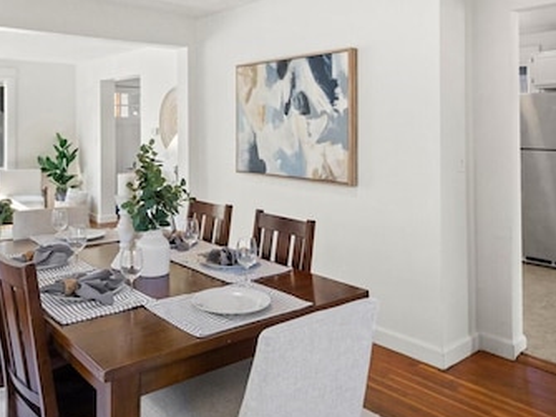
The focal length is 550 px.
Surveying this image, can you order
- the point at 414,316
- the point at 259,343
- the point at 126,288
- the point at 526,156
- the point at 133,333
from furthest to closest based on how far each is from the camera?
the point at 526,156
the point at 414,316
the point at 126,288
the point at 133,333
the point at 259,343

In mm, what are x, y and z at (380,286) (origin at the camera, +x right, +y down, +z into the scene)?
(647, 495, 3638)

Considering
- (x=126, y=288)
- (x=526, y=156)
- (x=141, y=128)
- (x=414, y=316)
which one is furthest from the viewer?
(x=141, y=128)

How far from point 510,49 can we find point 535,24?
2.56 meters

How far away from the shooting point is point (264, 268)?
2.51 meters

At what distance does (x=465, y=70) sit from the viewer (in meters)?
3.42

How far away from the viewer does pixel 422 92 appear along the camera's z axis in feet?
10.8

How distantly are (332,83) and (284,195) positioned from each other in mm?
949

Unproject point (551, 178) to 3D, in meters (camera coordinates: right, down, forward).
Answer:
(2.56, -0.29, 5.45)

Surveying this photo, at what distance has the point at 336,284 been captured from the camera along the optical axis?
2.32 metres

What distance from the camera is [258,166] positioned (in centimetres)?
435

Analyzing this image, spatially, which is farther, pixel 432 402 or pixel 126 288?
pixel 432 402

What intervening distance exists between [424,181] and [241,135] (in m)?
1.68

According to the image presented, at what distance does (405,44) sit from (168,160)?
409cm

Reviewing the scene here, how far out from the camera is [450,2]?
3.24m

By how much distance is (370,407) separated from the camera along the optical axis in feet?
9.25

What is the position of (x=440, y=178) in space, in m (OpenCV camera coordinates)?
(0.93, -0.18, 3.27)

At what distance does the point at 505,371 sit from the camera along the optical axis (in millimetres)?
3340

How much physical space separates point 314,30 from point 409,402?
97.3 inches

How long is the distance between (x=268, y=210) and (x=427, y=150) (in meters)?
1.49

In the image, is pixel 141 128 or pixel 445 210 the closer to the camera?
pixel 445 210

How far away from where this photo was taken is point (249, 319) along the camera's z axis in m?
1.85

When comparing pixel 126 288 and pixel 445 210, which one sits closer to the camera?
pixel 126 288
